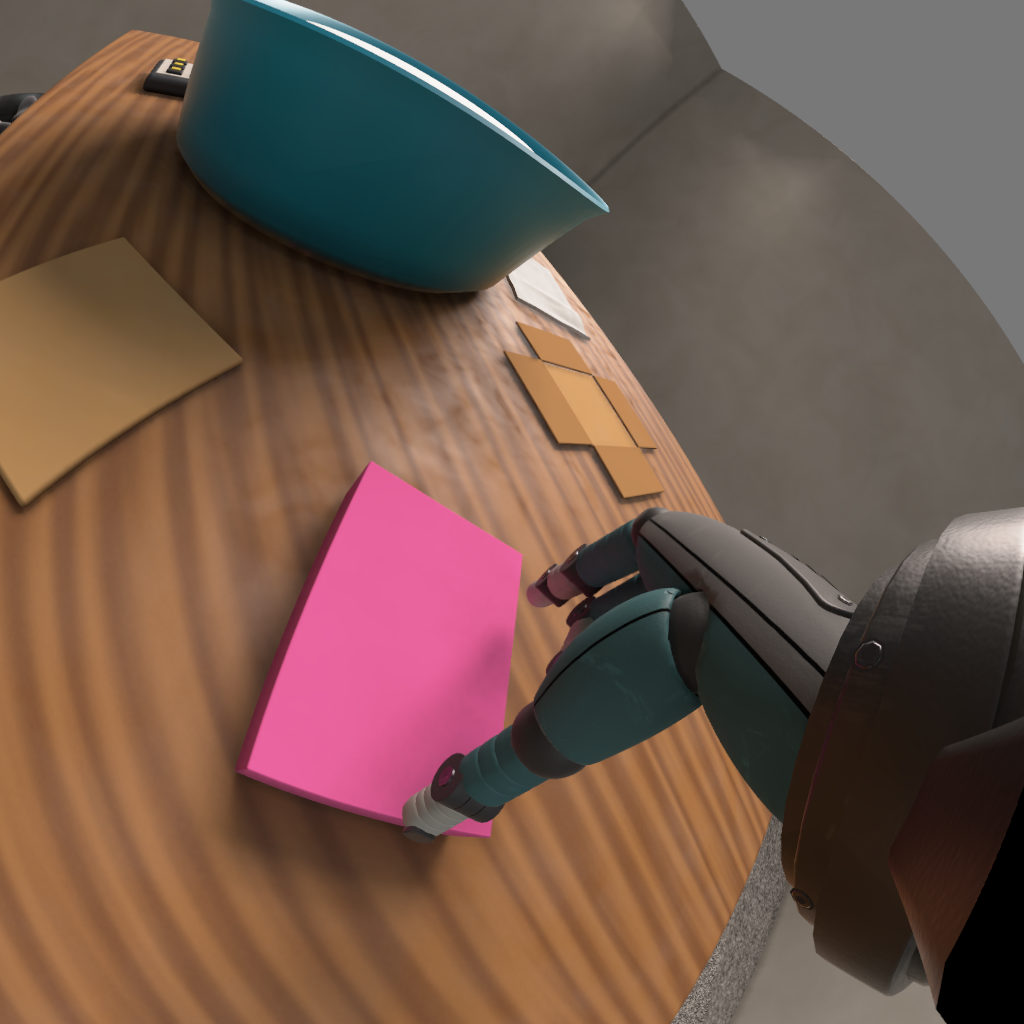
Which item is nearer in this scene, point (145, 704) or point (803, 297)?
point (145, 704)

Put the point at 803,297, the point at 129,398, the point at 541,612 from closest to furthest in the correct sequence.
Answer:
1. the point at 129,398
2. the point at 541,612
3. the point at 803,297

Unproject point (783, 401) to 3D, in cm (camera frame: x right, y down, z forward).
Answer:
(166.9, -67.9, 242.7)

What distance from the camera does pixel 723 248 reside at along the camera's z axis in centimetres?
249.8

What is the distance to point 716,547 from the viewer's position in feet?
0.269

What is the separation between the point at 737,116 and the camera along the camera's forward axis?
216.8 cm

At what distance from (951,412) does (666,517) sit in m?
3.023

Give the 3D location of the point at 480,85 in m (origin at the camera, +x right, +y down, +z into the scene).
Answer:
(-0.191, -2.583, 1.925)

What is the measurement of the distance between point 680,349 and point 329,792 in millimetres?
3185

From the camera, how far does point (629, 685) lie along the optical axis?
0.238 ft

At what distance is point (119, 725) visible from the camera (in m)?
0.094

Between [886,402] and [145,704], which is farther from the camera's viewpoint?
[886,402]

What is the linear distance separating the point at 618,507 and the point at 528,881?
11.43 inches

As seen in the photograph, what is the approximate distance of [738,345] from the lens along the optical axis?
8.402 feet

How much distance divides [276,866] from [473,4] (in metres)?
3.123

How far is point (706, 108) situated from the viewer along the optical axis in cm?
229.0

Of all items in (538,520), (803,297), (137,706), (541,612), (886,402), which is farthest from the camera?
(803,297)

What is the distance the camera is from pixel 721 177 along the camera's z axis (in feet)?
7.814

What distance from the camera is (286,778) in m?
0.103

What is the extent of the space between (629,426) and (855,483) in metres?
2.555

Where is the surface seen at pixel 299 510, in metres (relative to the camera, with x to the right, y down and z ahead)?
(-0.091, -0.001, 0.183)

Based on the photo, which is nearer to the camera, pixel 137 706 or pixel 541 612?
pixel 137 706

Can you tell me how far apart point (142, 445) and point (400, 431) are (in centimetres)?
14.0
